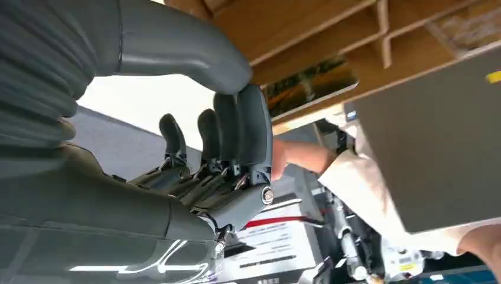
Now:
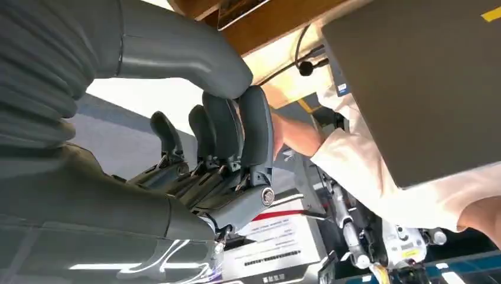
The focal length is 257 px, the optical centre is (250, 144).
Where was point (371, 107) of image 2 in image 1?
[385, 153]
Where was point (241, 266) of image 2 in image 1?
[237, 268]
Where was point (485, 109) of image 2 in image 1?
[489, 166]
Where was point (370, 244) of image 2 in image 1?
[367, 256]
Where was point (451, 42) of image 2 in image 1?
[459, 98]
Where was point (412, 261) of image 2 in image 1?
[409, 275]
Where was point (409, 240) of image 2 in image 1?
[407, 254]
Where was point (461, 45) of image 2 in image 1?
[468, 102]
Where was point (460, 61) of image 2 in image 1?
[467, 118]
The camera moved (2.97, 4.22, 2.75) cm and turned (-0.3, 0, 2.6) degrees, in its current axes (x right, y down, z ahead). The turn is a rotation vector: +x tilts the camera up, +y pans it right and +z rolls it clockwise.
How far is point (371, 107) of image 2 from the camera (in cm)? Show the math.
Same point in image 1: (385, 153)
Lens distortion: small
With the camera's turn undone = (385, 153) rotated by (0.3, 0, -2.6) degrees = (385, 146)
Parallax in y = 146 - 107 = 39 px
Pixels from centre = 146 - 144 = 2 px
Depth = (focal length × move down - pixels from centre × move ahead) / parallax = (257 × 4.22 - 2 × 2.75) / 39 = (1084.54 - 5.5) / 39 = 1079.04 / 39 = 27.7 cm
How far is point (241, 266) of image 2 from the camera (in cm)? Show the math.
Same point in image 1: (237, 268)
Lens distortion: small
With the camera's turn undone = (237, 268) rotated by (0.3, 0, -2.6) degrees = (243, 267)
Parallax in x = 243 - 241 = 2 px, too small to triangulate
Depth by eye ≈ 734.1 cm
